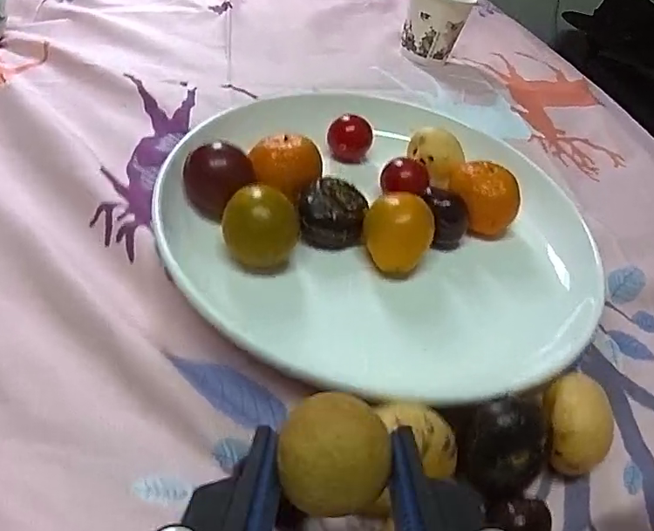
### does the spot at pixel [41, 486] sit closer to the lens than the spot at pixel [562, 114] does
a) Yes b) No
a

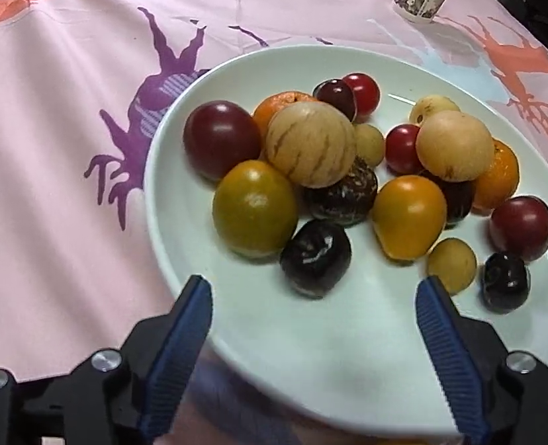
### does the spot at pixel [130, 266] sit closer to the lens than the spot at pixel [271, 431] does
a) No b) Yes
a

